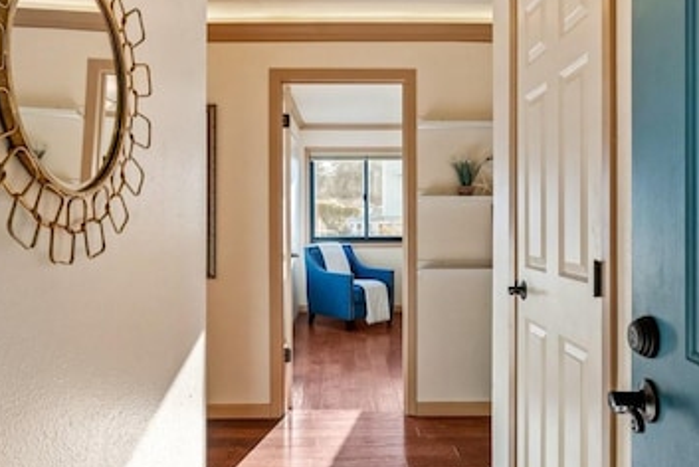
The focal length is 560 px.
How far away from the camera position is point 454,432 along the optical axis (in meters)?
3.18

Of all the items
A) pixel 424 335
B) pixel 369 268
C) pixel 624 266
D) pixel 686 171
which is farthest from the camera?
pixel 369 268

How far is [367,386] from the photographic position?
4062 mm

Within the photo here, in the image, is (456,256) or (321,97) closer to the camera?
(456,256)

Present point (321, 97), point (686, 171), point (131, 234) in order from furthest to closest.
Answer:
point (321, 97), point (131, 234), point (686, 171)

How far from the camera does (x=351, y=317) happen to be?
6.05m

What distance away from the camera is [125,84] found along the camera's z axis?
151cm

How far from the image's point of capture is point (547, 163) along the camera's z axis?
5.93 feet

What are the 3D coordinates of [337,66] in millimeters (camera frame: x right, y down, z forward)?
(-71, -1022, 3380)

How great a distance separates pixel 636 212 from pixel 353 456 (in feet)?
7.70

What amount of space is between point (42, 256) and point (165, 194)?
75 cm

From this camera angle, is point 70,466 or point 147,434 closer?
point 70,466

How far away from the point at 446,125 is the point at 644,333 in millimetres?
2684

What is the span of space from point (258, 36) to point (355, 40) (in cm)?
59

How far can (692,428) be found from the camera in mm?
748

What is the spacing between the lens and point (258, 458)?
2.87 m

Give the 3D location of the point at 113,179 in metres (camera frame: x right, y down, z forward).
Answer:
(-0.62, -0.14, 1.48)

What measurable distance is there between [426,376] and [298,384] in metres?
1.13

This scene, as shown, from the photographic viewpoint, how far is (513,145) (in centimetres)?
214

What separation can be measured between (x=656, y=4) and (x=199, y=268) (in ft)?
6.17

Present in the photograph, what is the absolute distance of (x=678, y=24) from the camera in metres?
0.77

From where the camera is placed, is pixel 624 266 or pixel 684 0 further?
pixel 624 266

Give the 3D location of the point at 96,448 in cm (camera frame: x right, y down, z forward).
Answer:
(-62, 53, 139)
